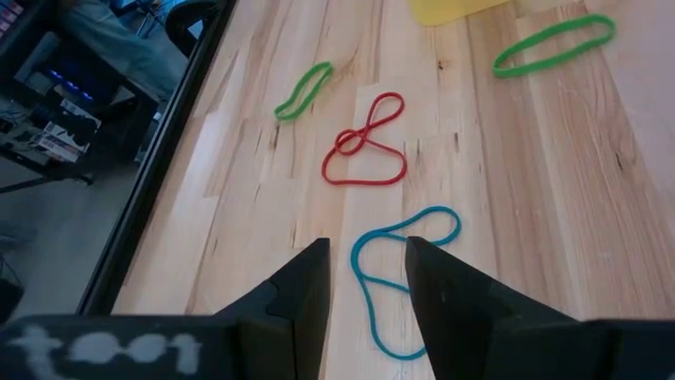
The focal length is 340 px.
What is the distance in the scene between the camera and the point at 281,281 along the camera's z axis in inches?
2.95

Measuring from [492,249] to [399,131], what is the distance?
113mm

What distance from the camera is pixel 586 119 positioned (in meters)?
0.203

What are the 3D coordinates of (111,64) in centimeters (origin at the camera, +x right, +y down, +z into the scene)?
(-126.4, -71.0, 187.0)

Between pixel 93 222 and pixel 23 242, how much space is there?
0.730 metres

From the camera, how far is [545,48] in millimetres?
240

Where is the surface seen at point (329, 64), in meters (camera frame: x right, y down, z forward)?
(-0.010, -0.127, 0.337)

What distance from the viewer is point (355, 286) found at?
21.7 centimetres

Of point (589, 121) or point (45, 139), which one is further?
point (45, 139)

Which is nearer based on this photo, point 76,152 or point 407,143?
point 407,143

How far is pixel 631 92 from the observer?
0.653ft

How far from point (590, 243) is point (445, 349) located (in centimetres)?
14.0

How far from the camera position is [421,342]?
0.185 metres

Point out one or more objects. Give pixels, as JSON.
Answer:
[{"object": "blue band", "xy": [398, 270]}]

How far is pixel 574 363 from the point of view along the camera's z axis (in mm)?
42

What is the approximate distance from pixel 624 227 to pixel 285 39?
370 millimetres

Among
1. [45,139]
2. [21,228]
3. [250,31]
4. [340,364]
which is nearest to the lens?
[340,364]

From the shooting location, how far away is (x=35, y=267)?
2.085 m
